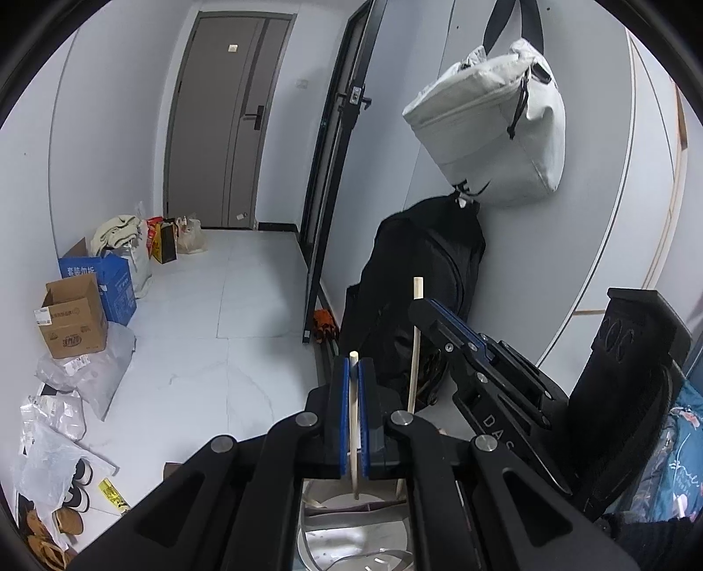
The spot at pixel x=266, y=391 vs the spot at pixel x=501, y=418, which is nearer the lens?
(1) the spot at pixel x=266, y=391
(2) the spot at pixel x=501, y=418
(2)
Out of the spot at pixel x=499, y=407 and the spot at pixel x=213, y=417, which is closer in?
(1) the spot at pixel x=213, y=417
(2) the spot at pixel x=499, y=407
(2)
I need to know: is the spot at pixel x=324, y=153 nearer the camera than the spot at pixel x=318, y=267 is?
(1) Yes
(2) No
(2)
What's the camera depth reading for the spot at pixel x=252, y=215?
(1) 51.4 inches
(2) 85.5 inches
(2)
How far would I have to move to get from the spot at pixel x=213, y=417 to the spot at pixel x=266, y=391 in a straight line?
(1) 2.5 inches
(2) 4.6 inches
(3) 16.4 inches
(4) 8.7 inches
(4)
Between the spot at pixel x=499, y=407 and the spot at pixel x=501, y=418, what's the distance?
0.2 inches
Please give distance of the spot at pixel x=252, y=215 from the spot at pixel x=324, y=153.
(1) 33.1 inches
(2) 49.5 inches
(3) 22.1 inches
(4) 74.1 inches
(1)
